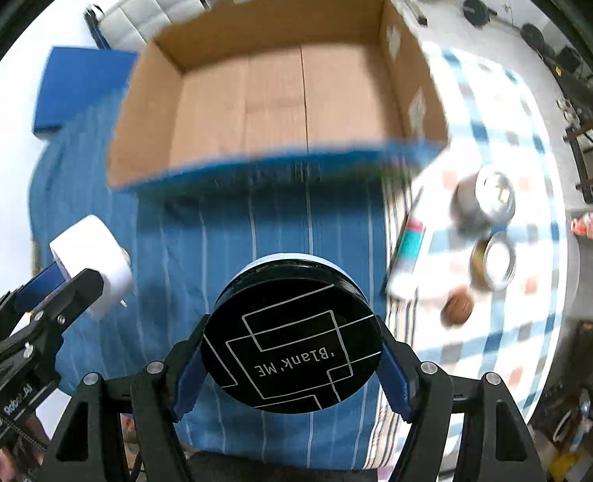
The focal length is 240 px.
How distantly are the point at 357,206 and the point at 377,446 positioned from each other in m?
0.32

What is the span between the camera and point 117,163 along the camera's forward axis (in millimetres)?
199

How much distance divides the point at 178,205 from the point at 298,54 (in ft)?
0.91

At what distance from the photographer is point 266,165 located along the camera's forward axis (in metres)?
0.20

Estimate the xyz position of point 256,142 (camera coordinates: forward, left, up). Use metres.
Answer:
(0.279, 0.049, 0.121)

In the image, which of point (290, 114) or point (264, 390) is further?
point (290, 114)

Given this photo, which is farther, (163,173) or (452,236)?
(452,236)

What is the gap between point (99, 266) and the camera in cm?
9.4

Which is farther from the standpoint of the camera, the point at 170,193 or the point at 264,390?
the point at 170,193

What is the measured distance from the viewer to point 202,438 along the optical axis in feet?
0.87

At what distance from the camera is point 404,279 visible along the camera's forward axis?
0.23 meters

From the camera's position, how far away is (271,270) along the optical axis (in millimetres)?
87

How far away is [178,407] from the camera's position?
0.06 metres

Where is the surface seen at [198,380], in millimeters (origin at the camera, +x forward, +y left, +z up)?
(78, 39, -54)

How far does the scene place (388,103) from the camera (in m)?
0.26

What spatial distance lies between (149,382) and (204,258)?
0.765 feet
